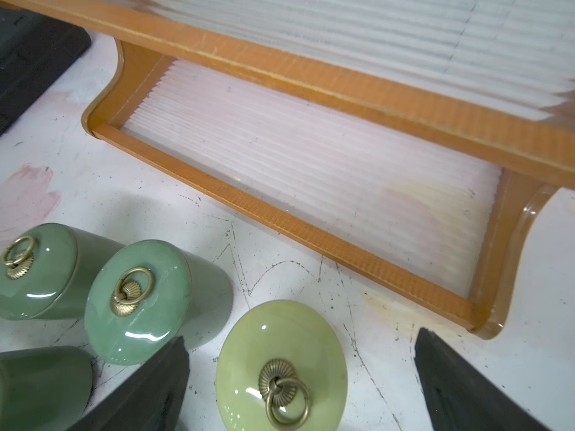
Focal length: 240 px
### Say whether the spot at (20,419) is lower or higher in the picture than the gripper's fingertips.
lower

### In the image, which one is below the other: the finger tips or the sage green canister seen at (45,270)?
the finger tips

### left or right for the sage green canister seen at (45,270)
left

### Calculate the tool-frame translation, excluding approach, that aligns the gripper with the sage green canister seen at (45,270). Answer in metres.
left: 0.202 and down: 0.036

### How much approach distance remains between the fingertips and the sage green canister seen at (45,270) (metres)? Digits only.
0.086

